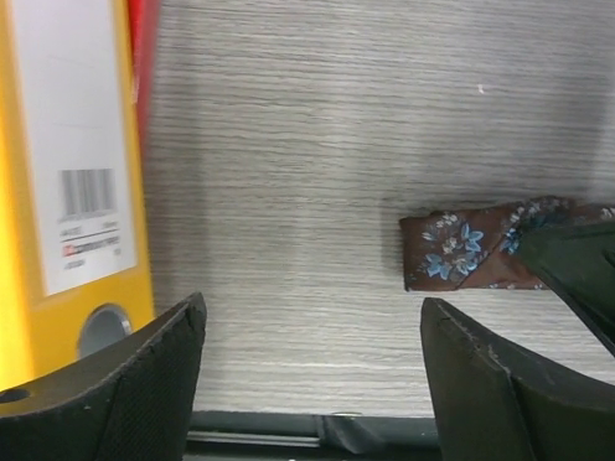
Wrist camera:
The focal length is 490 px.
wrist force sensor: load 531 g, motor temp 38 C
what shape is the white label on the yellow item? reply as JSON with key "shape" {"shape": "rectangle"}
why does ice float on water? Ice is less dense than liquid water, so it floats.
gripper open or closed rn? The gripper is open.
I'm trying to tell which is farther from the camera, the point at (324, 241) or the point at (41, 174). the point at (324, 241)
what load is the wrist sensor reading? 531 g
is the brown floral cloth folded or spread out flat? folded
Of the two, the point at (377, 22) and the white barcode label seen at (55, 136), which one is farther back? the point at (377, 22)
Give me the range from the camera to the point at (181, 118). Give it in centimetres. 23.3 cm
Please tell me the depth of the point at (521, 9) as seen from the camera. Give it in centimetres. 22.7 cm
